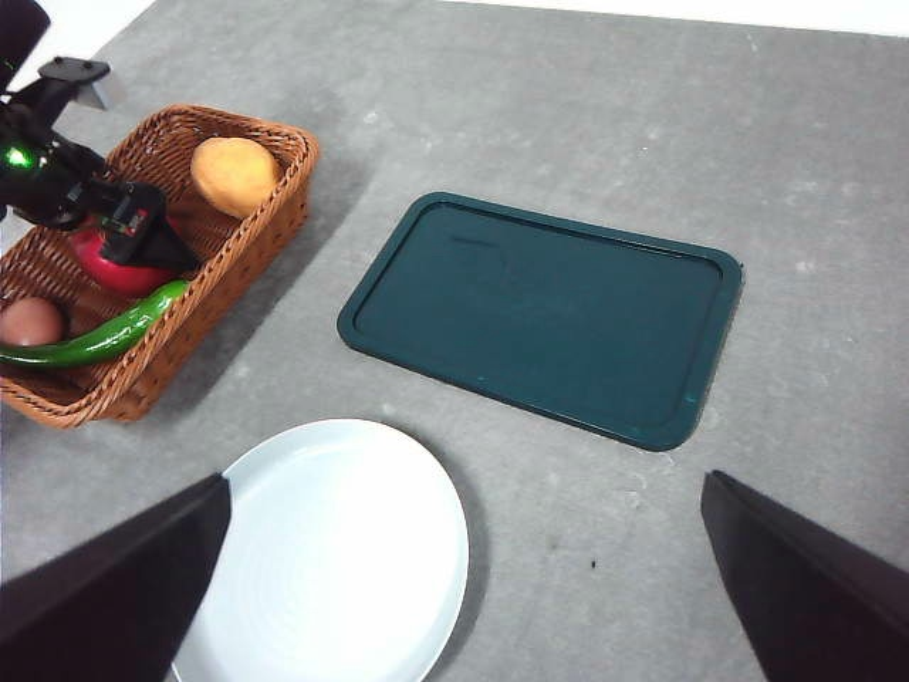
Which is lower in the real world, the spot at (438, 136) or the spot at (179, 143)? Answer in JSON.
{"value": "spot at (438, 136)"}
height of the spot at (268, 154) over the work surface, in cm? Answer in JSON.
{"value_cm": 5.9}
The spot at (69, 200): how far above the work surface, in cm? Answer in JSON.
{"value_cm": 13.3}
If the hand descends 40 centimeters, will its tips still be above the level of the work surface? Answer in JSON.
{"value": false}
